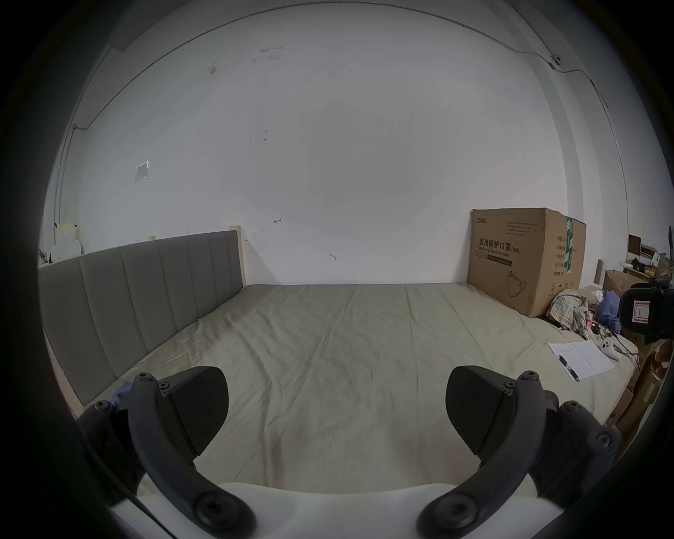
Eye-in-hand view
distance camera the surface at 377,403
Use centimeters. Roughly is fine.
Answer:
Approx. 35 cm
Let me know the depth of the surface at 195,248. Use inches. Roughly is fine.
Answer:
Approx. 29 in
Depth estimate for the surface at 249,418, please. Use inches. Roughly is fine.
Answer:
Approx. 12 in
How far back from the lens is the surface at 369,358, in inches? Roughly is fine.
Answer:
Approx. 20 in
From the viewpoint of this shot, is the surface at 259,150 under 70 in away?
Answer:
Yes
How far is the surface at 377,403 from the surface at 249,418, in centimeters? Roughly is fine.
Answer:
Approx. 26 cm
